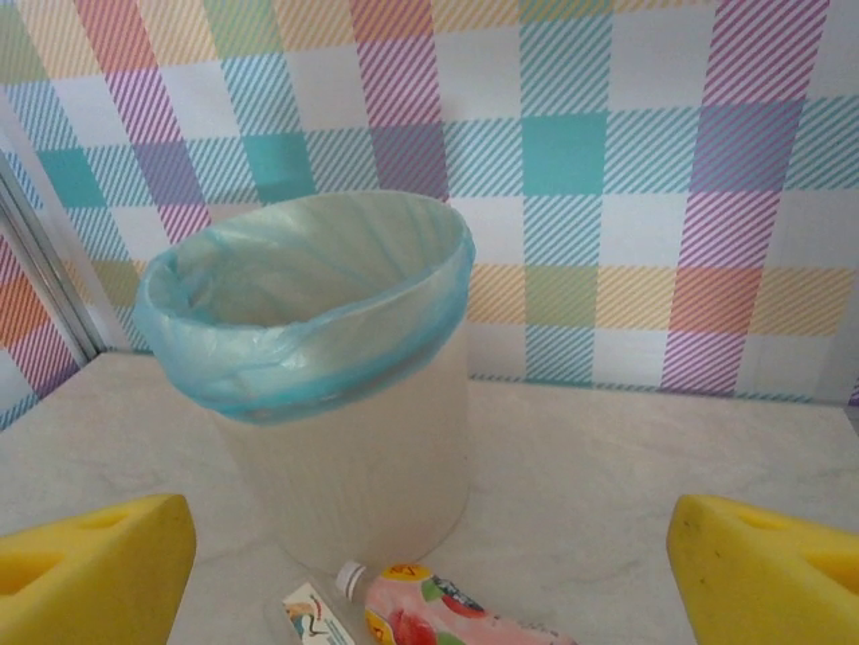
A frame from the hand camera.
For the fingertips to be even with the pink bottle, the arm must advance 20 centimetres.
Measured in the wrist cam image, the pink bottle's vertical distance from the end effector's aim line is 31 centimetres down.
The lateral correction needed for the pink bottle is to the left.
